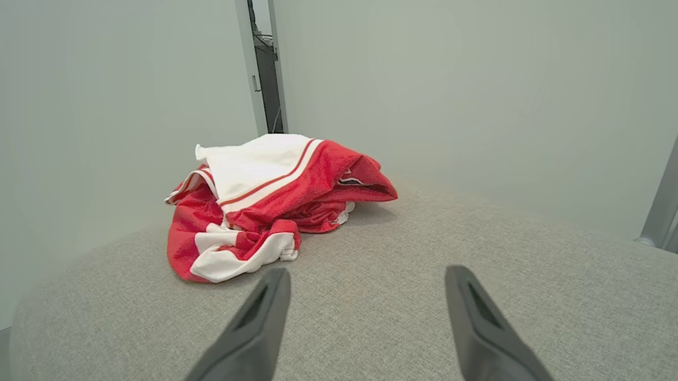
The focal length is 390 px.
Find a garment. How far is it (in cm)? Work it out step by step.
Position in the image: (275, 187)
Edges: (171, 224), (378, 163)
Apparent size = √((378 - 171)² + (224 - 163)²) = 216 px
Physical size ≈ 22.7 cm
Distance from the camera = focal length × physical size / apparent size = 390 × 22.7 / 216 = 41.0 cm
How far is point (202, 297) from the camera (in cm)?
34.0
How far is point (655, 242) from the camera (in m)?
0.633
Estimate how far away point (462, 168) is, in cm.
83.2
